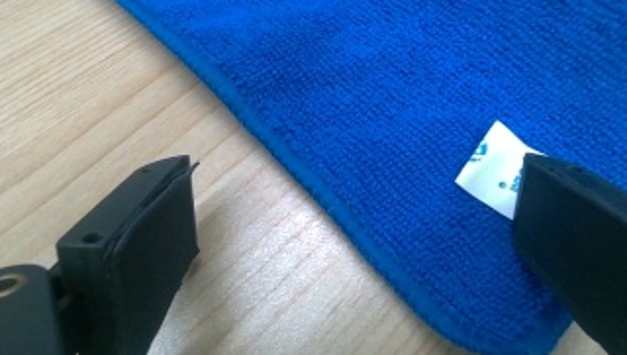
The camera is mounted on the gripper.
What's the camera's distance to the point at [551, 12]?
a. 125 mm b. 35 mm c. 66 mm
a
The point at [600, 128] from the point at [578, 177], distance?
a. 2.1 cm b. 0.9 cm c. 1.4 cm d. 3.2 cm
d
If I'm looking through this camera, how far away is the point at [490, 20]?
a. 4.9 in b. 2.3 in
a
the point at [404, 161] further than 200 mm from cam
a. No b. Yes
a
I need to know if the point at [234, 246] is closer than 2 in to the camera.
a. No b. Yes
a
